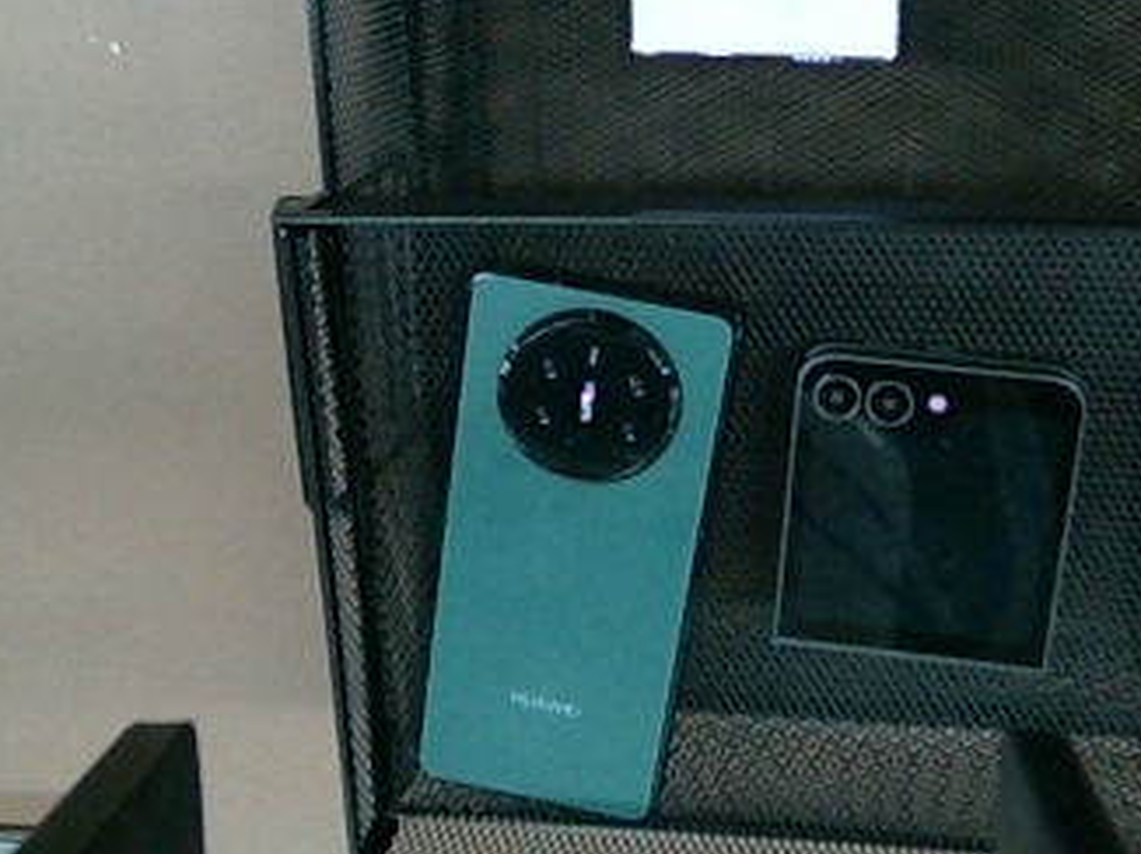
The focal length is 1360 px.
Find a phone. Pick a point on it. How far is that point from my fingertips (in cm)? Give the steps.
Where the fingertips would meet: pixel (612, 764), depth ≈ 16.4 cm
Phone: pixel (929, 477), depth ≈ 34.4 cm
Ahead = object depth - fingertip depth = 34.4 - 16.4 = 18.0 cm
Right of the fingertips ≈ 6.9 cm
Down from the fingertips ≈ -0.7 cm
Total distance = sqrt(ahead^2 + right^2 + down^2) = sqrt(18.0^2 + 6.9^2 + (-0.7)^2) = 19.3 cm
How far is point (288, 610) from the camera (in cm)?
53.7
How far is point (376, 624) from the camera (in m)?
0.39
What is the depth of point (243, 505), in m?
0.53
